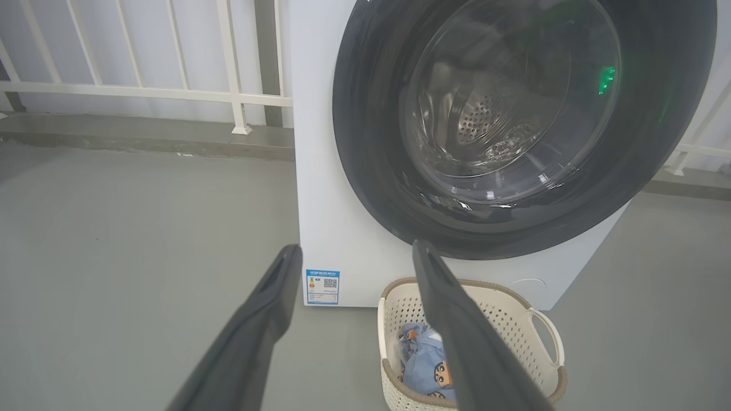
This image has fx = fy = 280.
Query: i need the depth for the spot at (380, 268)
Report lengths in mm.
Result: 518 mm.
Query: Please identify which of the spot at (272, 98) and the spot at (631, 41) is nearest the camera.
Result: The spot at (631, 41).
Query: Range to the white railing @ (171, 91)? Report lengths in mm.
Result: 919 mm.
